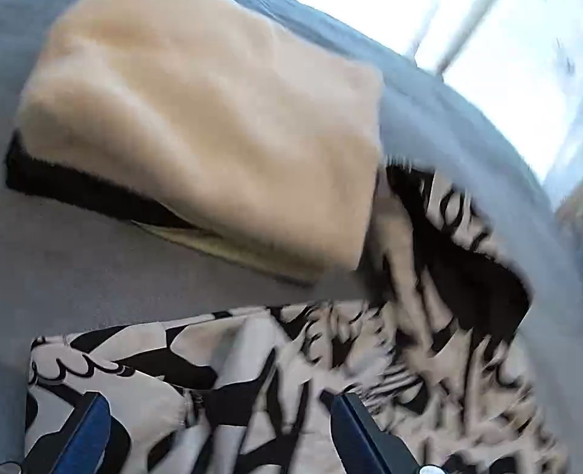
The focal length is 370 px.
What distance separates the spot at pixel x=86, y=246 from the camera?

About 22.1 centimetres from the camera.

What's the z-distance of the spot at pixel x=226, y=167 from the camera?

Estimated at 23.6 centimetres.

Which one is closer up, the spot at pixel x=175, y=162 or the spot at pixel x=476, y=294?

The spot at pixel x=175, y=162 is nearer.

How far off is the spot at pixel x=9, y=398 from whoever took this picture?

The depth is 14.2 centimetres.

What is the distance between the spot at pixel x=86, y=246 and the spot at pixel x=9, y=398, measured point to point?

About 11.2 centimetres.

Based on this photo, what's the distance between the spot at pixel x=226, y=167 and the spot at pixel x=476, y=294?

My estimate is 30.6 centimetres.

